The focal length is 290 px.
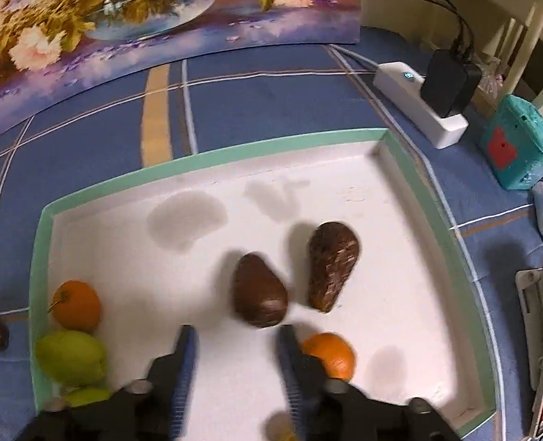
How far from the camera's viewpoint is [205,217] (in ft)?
0.668

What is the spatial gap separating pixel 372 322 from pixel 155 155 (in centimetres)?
21.4

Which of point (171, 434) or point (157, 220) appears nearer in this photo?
point (171, 434)

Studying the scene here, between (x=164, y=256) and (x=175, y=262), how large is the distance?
0.034 feet

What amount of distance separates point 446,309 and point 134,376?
221 mm

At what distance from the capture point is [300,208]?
210 millimetres

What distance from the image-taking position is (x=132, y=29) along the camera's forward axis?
268 millimetres

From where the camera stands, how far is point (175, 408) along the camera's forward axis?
0.215 ft

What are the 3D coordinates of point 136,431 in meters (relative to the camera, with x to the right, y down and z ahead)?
(-0.032, 0.051, 0.050)

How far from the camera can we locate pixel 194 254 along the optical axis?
189mm

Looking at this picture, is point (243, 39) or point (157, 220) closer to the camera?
point (157, 220)

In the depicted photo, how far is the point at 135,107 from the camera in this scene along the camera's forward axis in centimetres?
26.7

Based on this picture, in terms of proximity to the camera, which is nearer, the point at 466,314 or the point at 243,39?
the point at 466,314

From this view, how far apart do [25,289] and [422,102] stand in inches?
16.38

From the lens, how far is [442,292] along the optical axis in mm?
179

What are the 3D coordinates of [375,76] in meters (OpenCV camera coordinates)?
(0.136, -0.186, 0.315)

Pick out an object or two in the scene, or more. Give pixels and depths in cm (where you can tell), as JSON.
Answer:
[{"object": "white tray", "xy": [189, 159], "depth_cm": 19.7}, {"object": "flower painting", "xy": [141, 1]}, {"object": "teal box", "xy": [520, 150]}, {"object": "power strip", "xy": [417, 104], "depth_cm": 25.7}]

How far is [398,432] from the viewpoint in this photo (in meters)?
0.059
